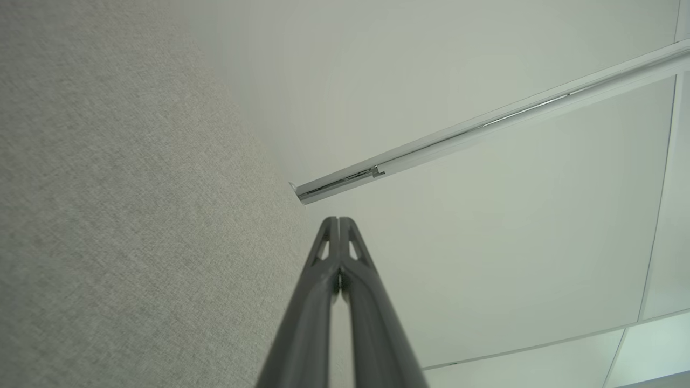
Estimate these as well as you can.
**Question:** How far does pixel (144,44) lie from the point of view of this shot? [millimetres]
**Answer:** 235

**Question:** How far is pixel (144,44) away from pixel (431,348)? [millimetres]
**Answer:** 1367

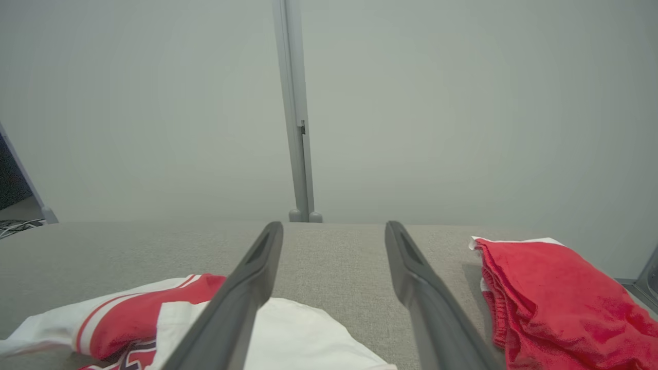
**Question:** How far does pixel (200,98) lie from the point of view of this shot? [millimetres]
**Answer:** 684

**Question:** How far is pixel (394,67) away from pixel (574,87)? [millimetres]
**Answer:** 396

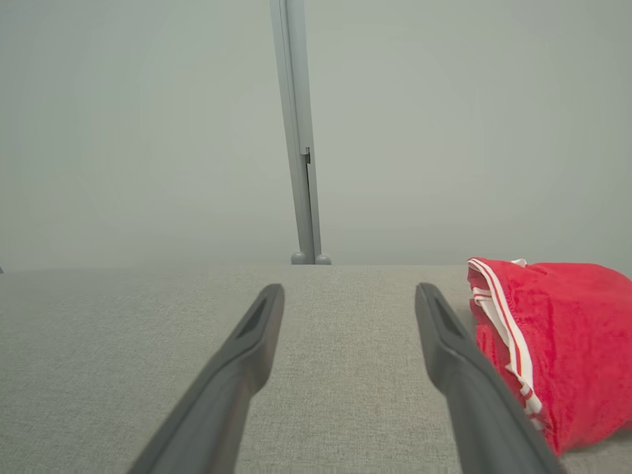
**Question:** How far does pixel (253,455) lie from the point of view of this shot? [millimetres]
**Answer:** 232

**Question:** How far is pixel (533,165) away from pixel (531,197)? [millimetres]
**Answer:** 69

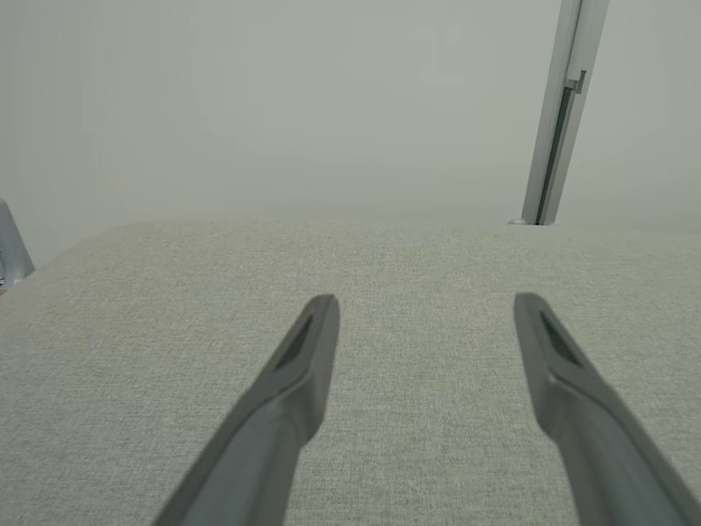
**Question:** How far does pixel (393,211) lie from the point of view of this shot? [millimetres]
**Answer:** 823

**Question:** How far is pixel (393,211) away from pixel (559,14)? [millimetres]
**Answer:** 417

